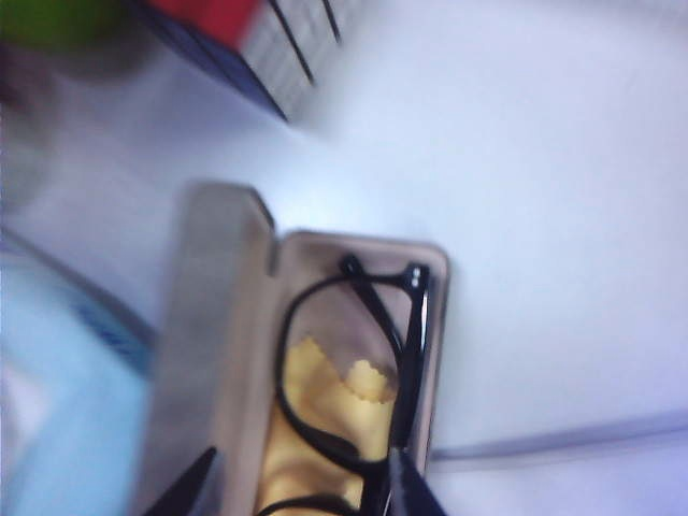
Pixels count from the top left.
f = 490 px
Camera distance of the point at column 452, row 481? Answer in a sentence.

Measured from the camera, the point at column 452, row 481 is 7.0 inches away.

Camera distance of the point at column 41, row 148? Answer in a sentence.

Measured from the camera, the point at column 41, row 148 is 8.3 inches away.

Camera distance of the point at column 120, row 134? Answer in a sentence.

Measured from the camera, the point at column 120, row 134 is 8.2 inches away.

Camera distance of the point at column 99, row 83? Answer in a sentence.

Measured from the camera, the point at column 99, row 83 is 8.3 inches away.

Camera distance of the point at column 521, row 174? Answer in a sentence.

Measured from the camera, the point at column 521, row 174 is 7.1 inches away.

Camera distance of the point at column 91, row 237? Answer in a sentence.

Measured from the camera, the point at column 91, row 237 is 8.2 inches away.

